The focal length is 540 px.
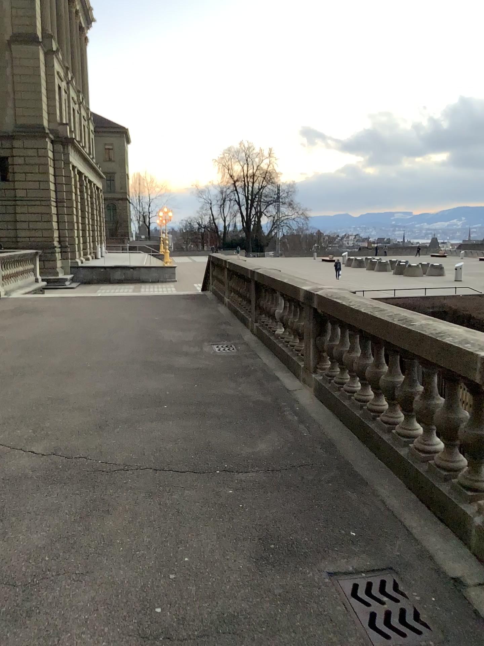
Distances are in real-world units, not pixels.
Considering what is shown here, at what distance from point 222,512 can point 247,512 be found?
148 millimetres

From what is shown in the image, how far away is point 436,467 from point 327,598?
1.16m

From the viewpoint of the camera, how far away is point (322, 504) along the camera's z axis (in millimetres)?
3273

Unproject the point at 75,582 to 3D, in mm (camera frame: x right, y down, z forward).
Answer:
(-757, 1222, 2459)

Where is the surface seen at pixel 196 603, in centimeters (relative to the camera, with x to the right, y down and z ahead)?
(-20, 127, 238)

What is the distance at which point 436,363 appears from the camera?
320 cm

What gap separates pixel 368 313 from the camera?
13.1 feet

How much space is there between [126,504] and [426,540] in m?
1.70

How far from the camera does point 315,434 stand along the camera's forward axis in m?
4.43

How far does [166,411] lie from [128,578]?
2.32m

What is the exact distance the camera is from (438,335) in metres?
3.12

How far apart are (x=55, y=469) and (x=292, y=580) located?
1803 mm

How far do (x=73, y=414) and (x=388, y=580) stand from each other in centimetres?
301

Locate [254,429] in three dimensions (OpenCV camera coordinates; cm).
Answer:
(11, 94, 447)

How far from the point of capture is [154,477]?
3.52 meters

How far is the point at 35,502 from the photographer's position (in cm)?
315

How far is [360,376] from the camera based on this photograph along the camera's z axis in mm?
4586

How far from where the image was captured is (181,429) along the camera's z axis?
440 centimetres
